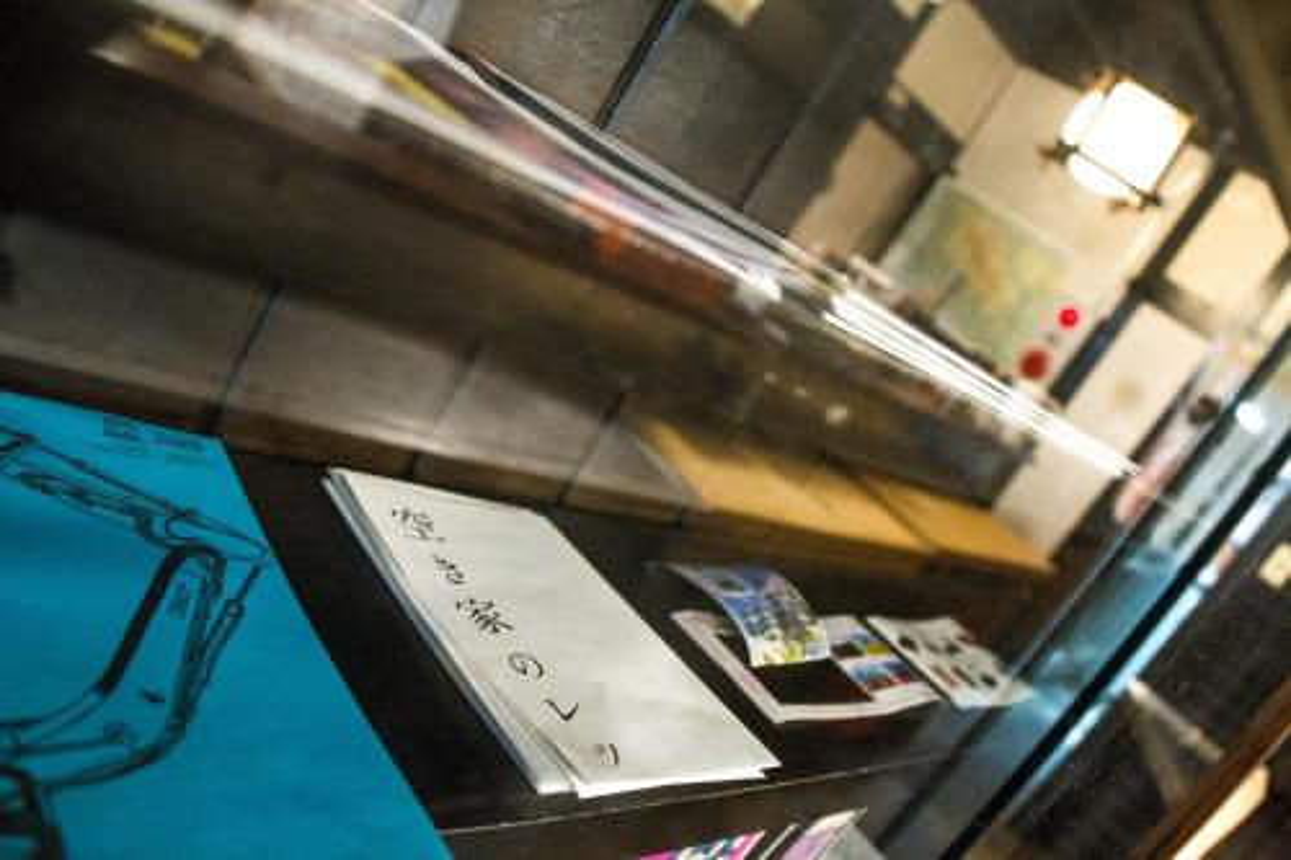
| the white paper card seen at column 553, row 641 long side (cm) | 32.1 |
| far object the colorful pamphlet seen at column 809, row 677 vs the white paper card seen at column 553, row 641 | colorful pamphlet |
